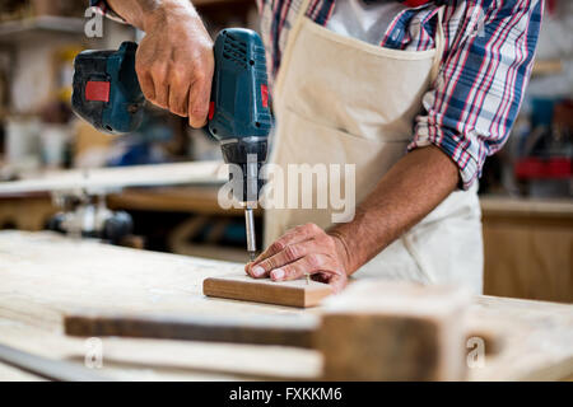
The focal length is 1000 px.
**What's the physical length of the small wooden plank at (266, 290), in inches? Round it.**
About 5 in

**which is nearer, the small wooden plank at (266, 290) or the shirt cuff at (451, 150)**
The small wooden plank

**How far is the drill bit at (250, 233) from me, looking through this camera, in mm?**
About 1141 mm

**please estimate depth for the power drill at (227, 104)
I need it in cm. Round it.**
About 110 cm

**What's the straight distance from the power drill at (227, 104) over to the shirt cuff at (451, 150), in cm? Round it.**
About 29 cm

